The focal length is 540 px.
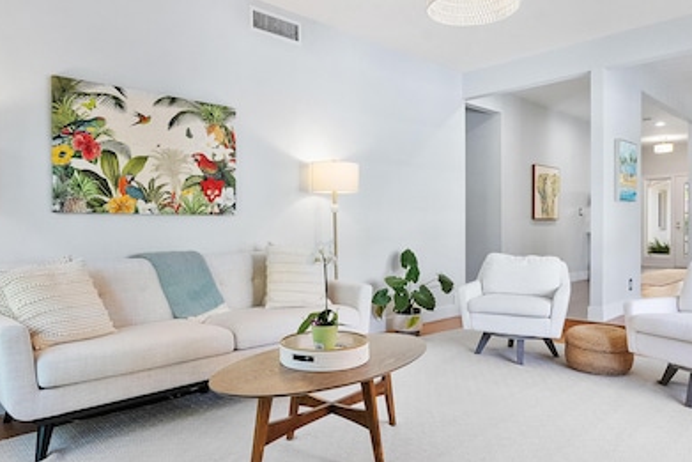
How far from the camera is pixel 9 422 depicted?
2.98 meters

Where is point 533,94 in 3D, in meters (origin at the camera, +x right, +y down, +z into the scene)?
(2.52, -1.83, 7.13)

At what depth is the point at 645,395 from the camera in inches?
126

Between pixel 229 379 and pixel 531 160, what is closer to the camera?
pixel 229 379

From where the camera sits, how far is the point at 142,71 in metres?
3.69

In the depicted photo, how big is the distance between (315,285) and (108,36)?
211cm

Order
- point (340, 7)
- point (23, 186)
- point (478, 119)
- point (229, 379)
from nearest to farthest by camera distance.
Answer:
point (229, 379)
point (23, 186)
point (340, 7)
point (478, 119)

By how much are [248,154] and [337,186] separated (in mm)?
736

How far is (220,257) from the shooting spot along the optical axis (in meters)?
3.90

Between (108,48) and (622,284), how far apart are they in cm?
492

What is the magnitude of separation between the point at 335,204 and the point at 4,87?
2.42 m

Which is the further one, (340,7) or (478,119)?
(478,119)

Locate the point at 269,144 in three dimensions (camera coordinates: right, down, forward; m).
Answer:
(-0.61, -0.70, 4.40)

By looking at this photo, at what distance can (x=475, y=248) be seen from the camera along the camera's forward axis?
290 inches

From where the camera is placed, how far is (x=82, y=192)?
341 cm

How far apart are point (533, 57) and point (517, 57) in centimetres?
17

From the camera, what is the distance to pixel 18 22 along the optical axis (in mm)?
3193

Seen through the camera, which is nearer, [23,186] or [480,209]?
[23,186]

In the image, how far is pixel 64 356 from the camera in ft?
8.22

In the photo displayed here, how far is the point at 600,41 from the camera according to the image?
4.92m

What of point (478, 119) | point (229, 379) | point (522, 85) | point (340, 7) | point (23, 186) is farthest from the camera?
point (478, 119)

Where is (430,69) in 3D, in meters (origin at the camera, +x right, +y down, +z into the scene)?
(0.92, -1.72, 5.74)

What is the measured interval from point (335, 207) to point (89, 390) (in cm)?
249
